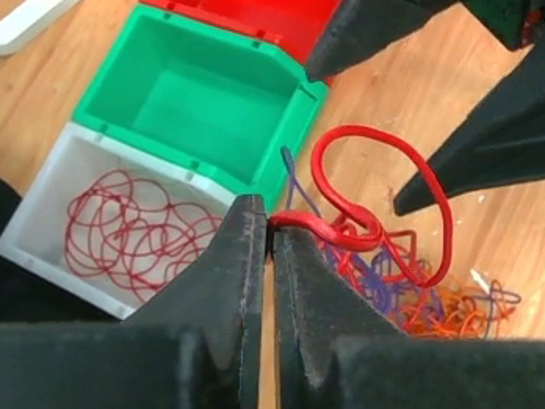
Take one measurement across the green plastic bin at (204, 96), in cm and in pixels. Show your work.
True span ≈ 12.0 cm
Edge pixels: (174, 164), (231, 33)
Span in the image = √((231 - 174)² + (164 - 33)²) = 143 px
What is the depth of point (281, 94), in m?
0.618
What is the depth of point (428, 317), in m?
0.518
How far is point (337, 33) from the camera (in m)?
0.280
